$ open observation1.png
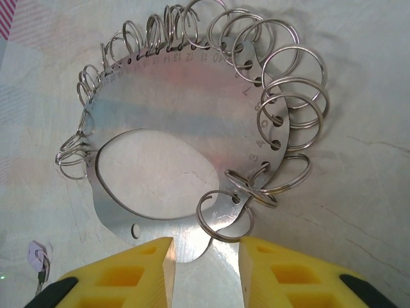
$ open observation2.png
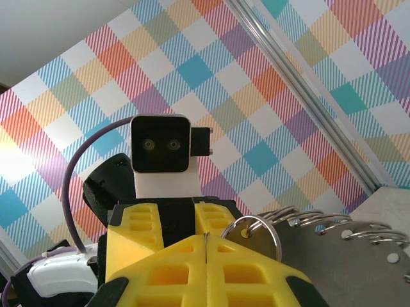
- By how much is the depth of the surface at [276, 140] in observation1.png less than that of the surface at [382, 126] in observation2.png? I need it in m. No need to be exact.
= 0.56
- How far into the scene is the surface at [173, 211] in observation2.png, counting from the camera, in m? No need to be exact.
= 0.18
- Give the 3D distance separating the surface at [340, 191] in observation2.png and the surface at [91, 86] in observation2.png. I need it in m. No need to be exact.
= 0.87
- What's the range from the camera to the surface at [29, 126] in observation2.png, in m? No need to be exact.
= 0.75
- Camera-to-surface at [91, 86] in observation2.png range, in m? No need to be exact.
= 0.77
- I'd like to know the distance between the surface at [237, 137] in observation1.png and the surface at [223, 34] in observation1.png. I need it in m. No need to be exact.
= 0.05
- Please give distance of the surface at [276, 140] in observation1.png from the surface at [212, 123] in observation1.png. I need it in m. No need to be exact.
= 0.03
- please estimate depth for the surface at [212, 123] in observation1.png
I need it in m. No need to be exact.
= 0.12
